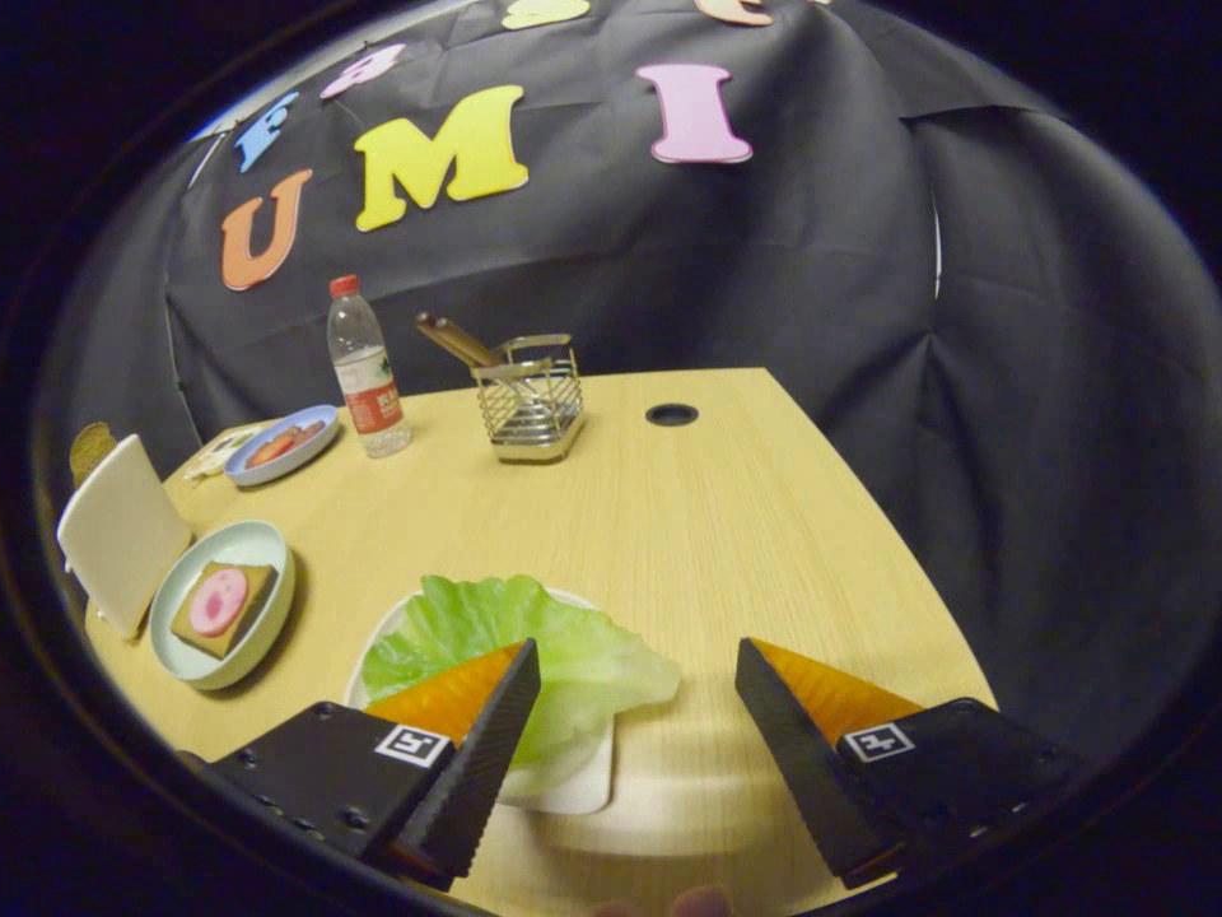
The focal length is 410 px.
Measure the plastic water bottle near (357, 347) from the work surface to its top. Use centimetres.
22.8 cm
